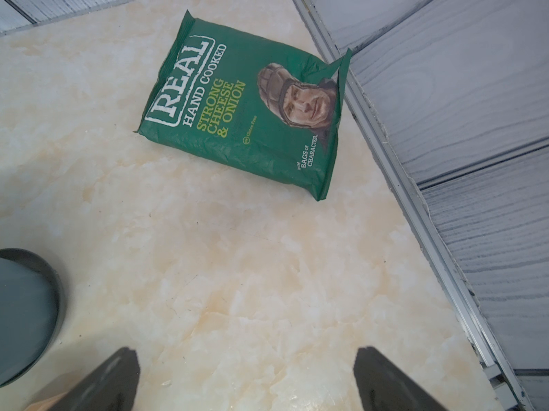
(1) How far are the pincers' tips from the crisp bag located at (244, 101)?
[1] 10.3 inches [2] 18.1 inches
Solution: 1
